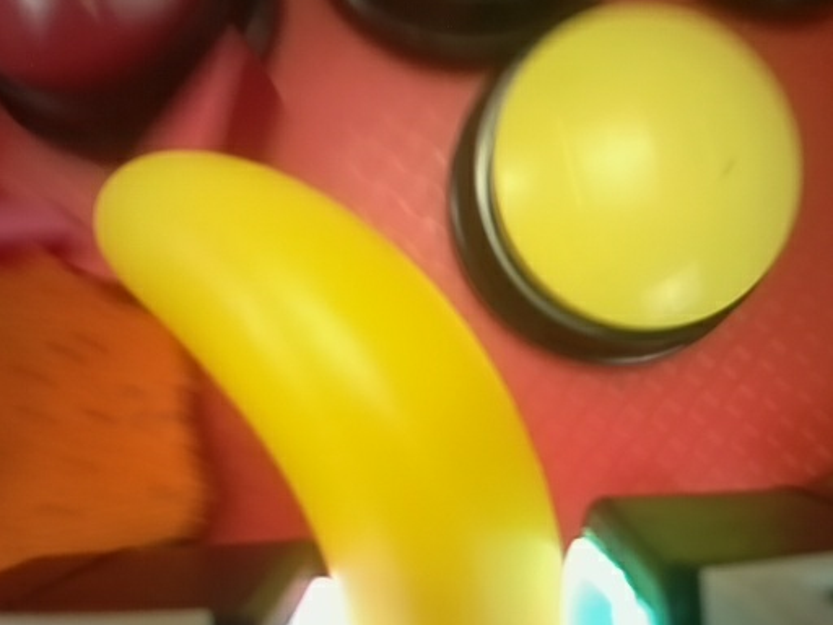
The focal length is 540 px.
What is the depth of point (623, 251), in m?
0.117
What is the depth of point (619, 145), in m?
0.114
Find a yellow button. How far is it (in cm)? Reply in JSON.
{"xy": [646, 184], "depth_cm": 11.5}
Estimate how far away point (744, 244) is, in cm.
11.6
